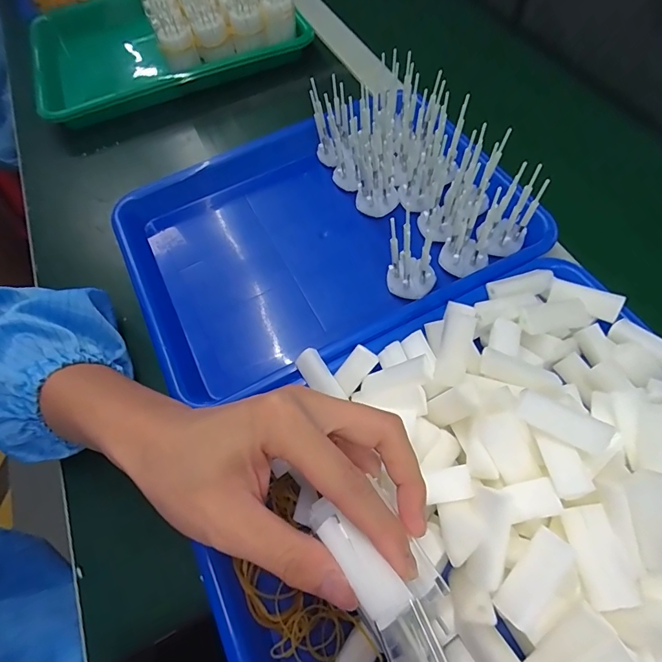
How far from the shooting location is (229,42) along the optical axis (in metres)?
0.50

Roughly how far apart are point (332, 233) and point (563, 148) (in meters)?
0.81

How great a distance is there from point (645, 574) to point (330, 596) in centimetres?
16.0

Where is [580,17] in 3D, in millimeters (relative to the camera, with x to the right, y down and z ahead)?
(746, -940, 1254)

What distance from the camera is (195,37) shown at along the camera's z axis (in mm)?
483

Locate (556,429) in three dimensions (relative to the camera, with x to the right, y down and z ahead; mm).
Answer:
(118, 52, 219)

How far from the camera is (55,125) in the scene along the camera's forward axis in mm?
501

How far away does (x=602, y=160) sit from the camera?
3.118ft

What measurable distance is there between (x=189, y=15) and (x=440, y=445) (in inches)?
21.98

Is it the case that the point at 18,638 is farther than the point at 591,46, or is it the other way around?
the point at 591,46

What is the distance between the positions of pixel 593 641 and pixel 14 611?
1.057 ft

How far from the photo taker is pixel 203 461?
0.19 meters

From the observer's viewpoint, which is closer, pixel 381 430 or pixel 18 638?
pixel 381 430

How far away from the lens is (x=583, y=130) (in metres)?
0.99

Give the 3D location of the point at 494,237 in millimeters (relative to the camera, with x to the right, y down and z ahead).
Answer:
(138, -79, 355)

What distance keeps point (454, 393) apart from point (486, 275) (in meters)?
0.12

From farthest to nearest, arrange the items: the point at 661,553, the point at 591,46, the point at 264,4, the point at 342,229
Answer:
1. the point at 591,46
2. the point at 264,4
3. the point at 342,229
4. the point at 661,553

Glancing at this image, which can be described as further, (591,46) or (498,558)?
(591,46)

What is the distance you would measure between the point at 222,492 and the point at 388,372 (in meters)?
0.13

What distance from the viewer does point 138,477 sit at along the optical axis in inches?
8.20

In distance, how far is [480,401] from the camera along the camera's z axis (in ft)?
0.80

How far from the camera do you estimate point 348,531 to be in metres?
0.18

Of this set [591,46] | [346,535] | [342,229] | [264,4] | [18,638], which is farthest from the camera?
[591,46]
